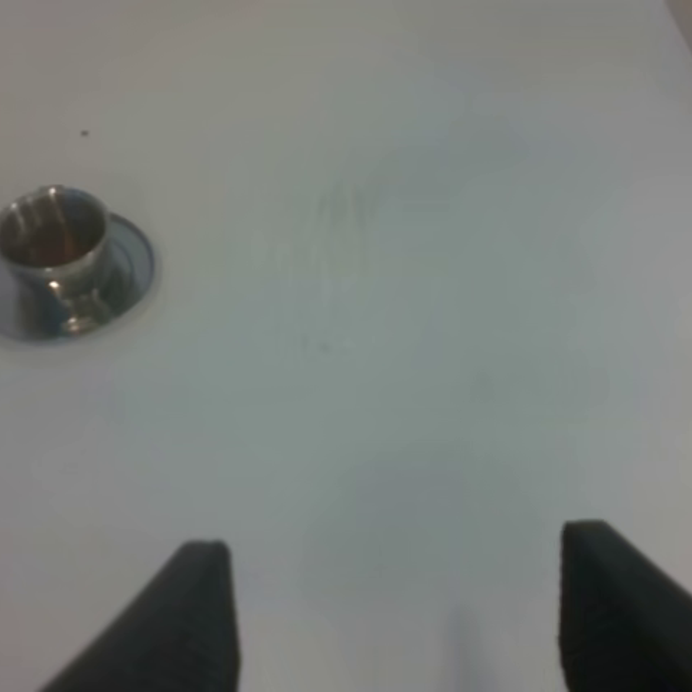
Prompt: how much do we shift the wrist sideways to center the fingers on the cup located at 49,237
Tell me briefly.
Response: 15.8 cm left, more or less.

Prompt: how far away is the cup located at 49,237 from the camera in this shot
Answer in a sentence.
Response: The camera is 44.5 cm from the cup located at 49,237.

